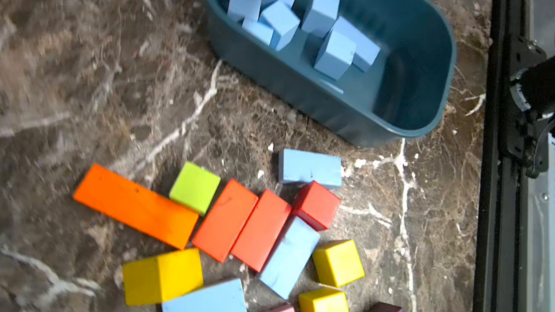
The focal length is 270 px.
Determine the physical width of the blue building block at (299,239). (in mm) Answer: Looks like 30 millimetres.
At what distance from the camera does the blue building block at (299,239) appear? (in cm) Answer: 23.7 centimetres.
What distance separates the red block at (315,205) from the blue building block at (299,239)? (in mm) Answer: ~31 millimetres
